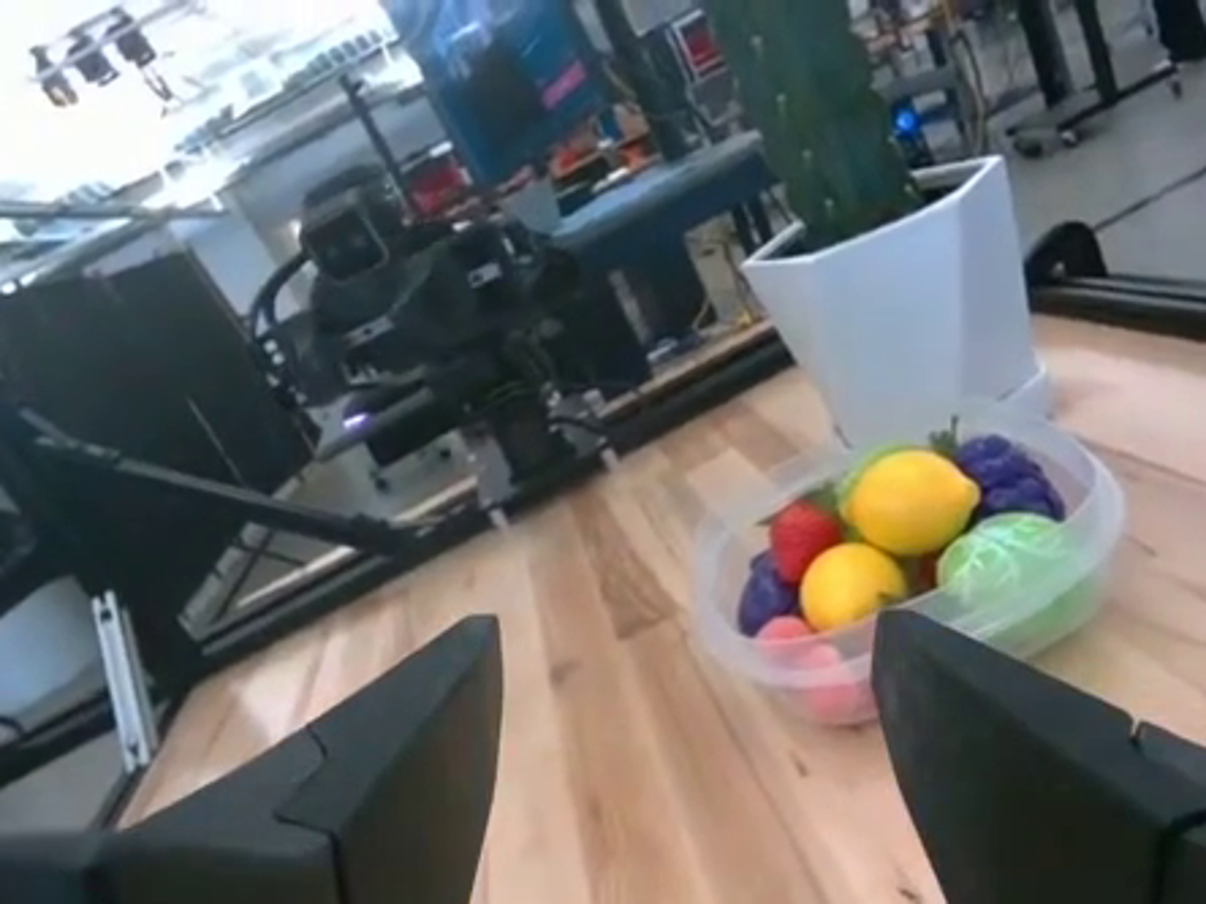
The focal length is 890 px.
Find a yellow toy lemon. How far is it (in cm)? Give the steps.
Location: (854, 582)
Edge pixels: (802, 605), (892, 560)
Apparent span = sqrt((892 - 802)^2 + (605 - 560)^2) = 101 px
Real span: about 4.0 cm
Depth = focal length * real span / apparent span = 890 * 4.0 / 101 = 35.2 cm
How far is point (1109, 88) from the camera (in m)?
4.370
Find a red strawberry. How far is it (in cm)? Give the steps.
Location: (805, 530)
Edge pixels: (773, 561), (827, 511)
Apparent span = sqrt((827 - 773)^2 + (561 - 511)^2) = 74 px
Real span: about 3.2 cm
Depth = focal length * real span / apparent span = 890 * 3.2 / 74 = 38.5 cm
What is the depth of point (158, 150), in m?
4.341
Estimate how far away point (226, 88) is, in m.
4.389
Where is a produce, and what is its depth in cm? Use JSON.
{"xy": [992, 460], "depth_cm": 37.4}
